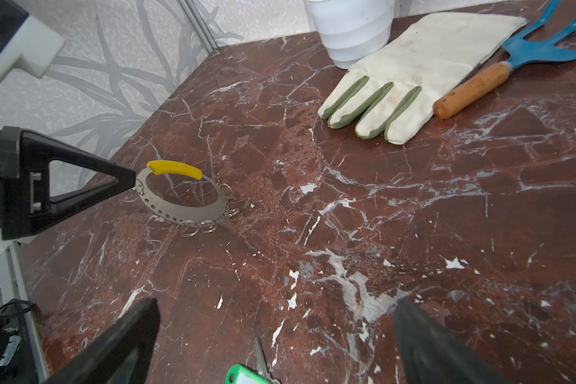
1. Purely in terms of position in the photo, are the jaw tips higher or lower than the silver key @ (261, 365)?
Higher.
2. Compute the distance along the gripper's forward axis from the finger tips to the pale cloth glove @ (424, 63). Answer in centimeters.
29.0 centimeters.
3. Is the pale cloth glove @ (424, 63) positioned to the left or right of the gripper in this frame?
Right.
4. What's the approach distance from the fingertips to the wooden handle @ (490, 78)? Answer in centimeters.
21.4 centimeters.
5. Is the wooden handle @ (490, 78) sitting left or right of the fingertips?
Right.
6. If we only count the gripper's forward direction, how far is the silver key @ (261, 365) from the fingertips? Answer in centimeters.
5.6 centimeters.
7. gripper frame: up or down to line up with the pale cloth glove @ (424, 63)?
Up.
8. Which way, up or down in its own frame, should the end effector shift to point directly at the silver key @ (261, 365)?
Down.
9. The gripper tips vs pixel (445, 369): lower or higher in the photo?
Higher.
